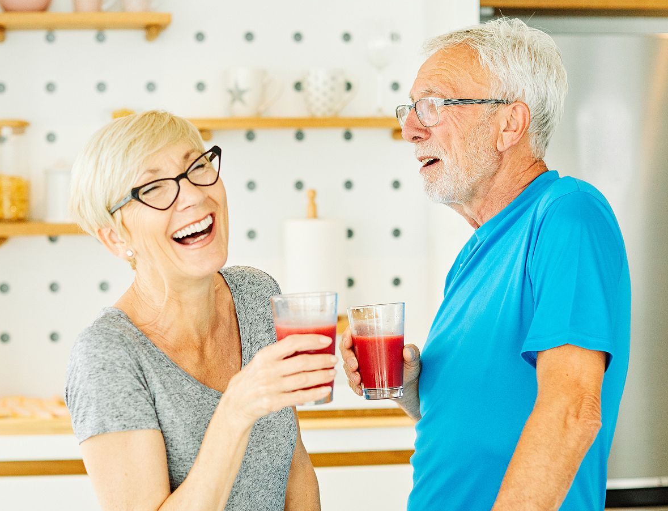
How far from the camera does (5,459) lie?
8.44ft

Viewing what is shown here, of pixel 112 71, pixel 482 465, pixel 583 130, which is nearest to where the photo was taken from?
pixel 482 465

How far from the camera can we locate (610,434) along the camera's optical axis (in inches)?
52.3

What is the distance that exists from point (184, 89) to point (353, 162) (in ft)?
2.14

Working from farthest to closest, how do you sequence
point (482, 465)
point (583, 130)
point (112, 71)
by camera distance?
point (112, 71), point (583, 130), point (482, 465)

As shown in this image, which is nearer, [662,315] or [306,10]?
[662,315]

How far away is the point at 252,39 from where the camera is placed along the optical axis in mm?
3080

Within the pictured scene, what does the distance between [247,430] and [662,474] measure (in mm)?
1895

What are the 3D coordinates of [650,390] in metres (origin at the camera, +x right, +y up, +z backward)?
(0.93, -0.40, -2.56)

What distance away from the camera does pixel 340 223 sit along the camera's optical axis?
2923 mm

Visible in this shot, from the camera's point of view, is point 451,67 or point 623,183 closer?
point 451,67

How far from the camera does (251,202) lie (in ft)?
10.1

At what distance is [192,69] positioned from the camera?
3.05 m

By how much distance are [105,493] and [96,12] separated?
208 cm

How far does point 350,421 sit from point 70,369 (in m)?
1.52

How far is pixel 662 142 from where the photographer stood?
259 cm

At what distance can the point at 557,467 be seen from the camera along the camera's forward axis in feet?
3.59

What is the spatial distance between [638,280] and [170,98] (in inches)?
65.9

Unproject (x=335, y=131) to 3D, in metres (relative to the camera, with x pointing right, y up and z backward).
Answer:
(0.01, 0.45, -3.13)

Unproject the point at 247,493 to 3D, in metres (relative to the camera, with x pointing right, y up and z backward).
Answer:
(-0.13, -0.36, -1.30)

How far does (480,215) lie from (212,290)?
1.60ft

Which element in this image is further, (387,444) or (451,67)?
(387,444)

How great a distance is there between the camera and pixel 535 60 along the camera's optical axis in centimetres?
143
